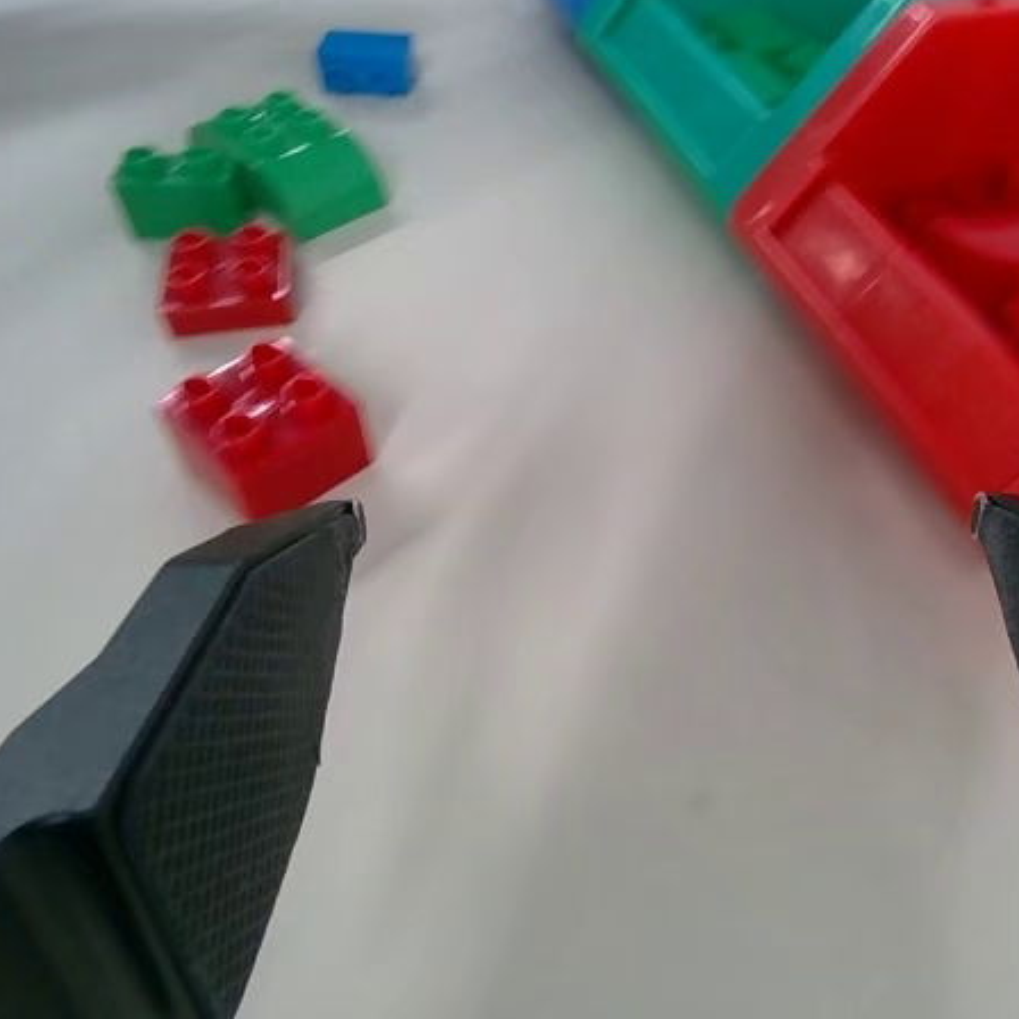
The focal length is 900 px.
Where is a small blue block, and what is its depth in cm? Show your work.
Position in the image: (362, 62)
Opposite edges: (319, 62), (412, 62)
Size in pixels = 412 − 319 = 93 px
Real size ≈ 3.3 cm
Distance = focal length × real size ÷ size in pixels = 900 × 3.3 ÷ 93 = 31.9 cm
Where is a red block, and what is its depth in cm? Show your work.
Position in the image: (267, 428)
Opposite edges: (196, 471), (338, 389)
Size in pixels = √((338 − 196)² + (471 − 389)²) = 164 px
Real size ≈ 3.4 cm
Distance = focal length × real size ÷ size in pixels = 900 × 3.4 ÷ 164 = 18.7 cm
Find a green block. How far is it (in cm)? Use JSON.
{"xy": [308, 171], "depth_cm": 26.1}
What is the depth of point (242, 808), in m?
0.07
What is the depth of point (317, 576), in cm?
8.5
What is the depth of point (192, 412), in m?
0.19
